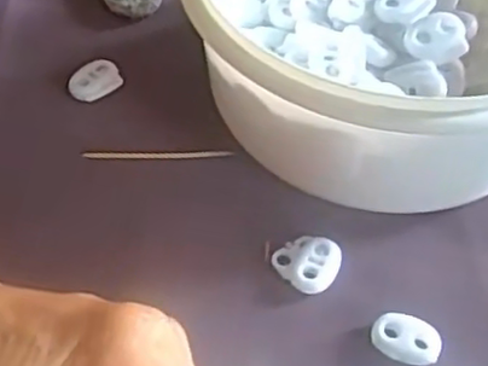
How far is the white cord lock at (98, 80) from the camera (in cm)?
32.9
